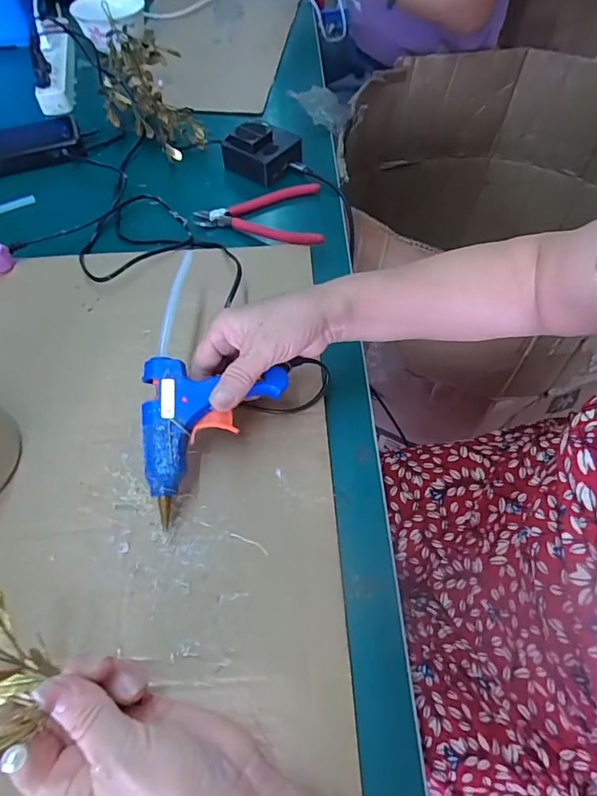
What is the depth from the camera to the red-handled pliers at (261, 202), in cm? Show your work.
Opposite edges: (194, 215), (324, 241)
Physical span across the line of sight ≈ 15.6 cm
Span in the image = sqrt((324 - 194)^2 + (241 - 215)^2) = 133 px
Focal length ≈ 450 px
Depth = focal length * physical span / span in the image = 450 * 15.6 / 133 = 52.8 cm
